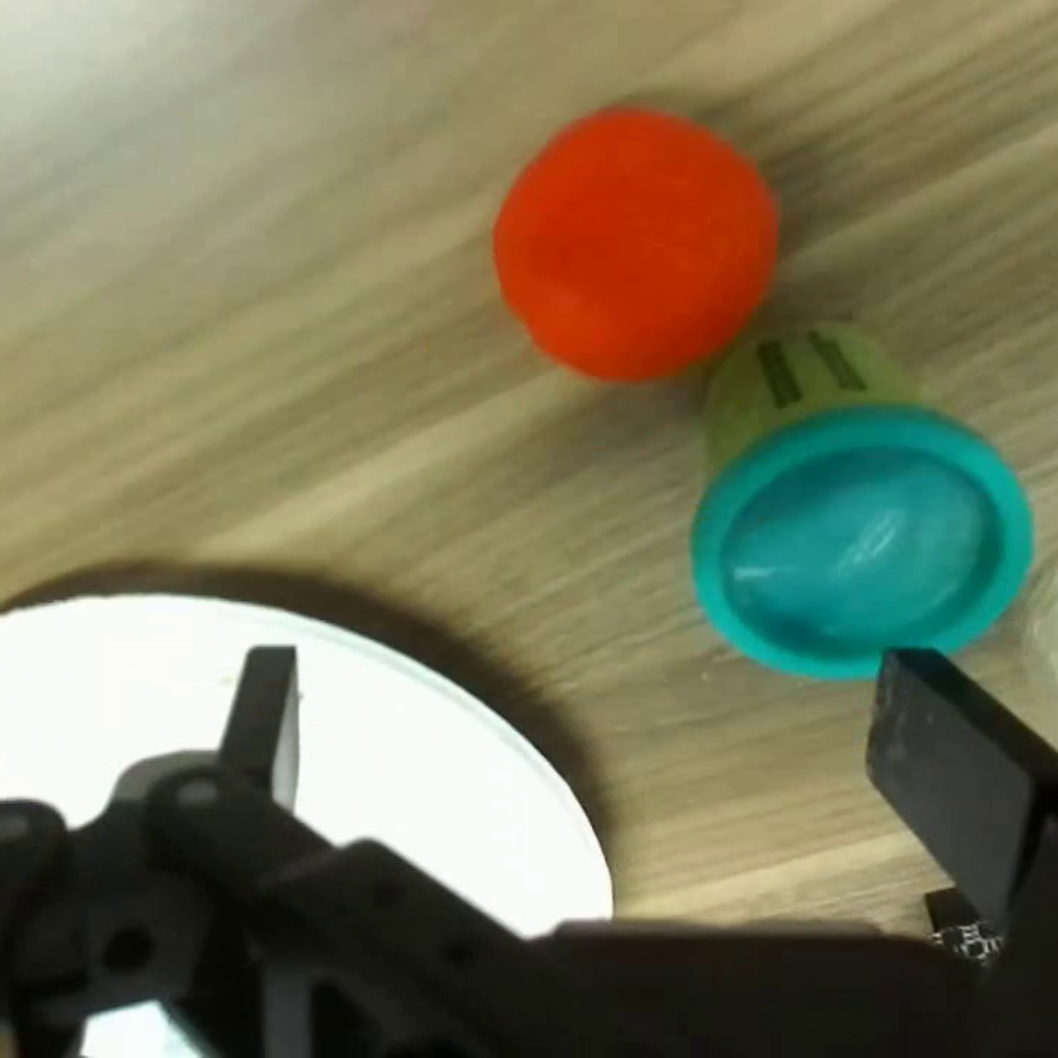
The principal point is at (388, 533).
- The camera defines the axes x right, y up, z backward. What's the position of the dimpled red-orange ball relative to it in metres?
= (0.037, 0.046, -0.163)
